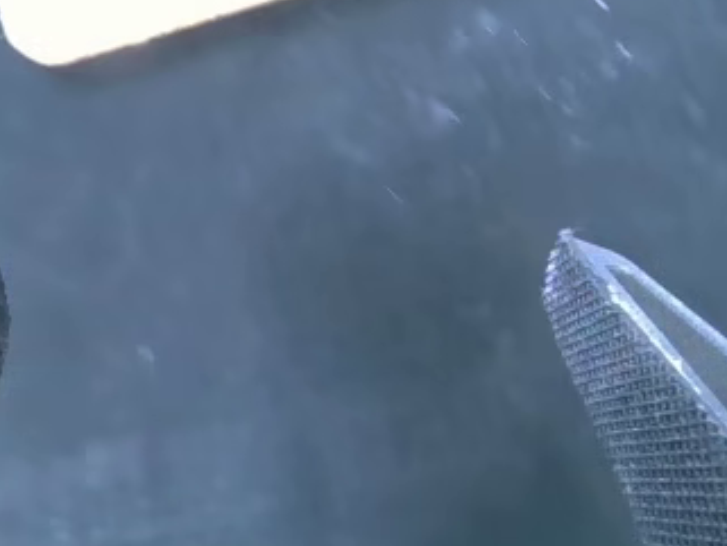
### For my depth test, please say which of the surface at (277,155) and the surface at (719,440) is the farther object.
The surface at (277,155).

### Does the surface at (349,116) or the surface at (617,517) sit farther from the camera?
The surface at (349,116).

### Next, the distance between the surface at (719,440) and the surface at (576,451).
27.9 cm.

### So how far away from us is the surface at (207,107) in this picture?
42.5 cm.

